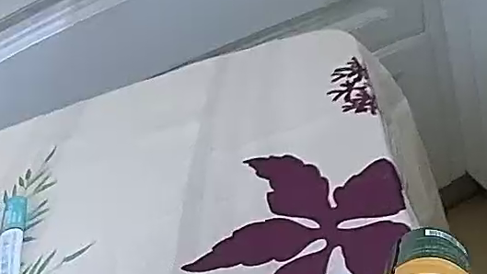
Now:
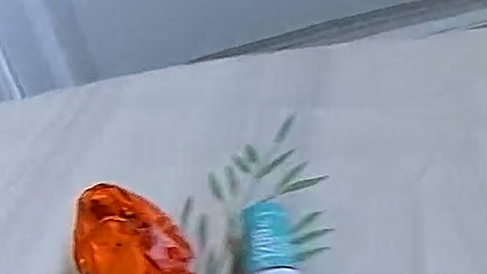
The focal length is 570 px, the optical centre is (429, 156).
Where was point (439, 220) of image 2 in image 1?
[99, 193]
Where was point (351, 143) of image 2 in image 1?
[76, 158]
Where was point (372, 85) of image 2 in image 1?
[103, 119]
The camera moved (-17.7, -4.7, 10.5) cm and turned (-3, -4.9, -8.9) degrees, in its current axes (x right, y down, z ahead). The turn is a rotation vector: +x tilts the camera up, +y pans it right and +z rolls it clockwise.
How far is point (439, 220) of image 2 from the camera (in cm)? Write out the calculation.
Match in image 1: (99, 193)
Lens distortion: too large to triangulate
Depth ~ 21.5 cm
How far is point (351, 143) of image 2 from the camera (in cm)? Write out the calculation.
Match in image 1: (76, 158)
Lens distortion: too large to triangulate
Depth ~ 25.8 cm
